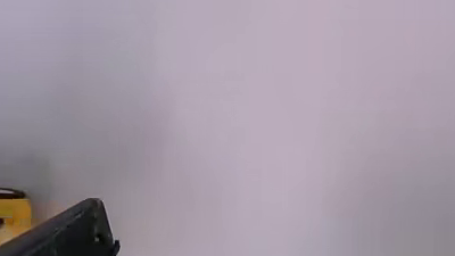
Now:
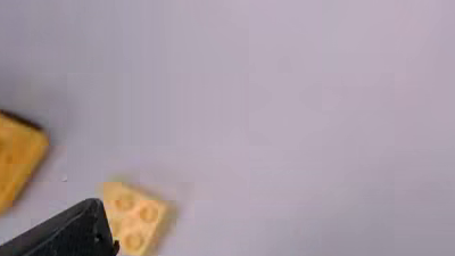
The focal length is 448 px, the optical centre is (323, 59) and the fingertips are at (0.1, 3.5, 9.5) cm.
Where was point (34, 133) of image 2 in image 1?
[16, 201]
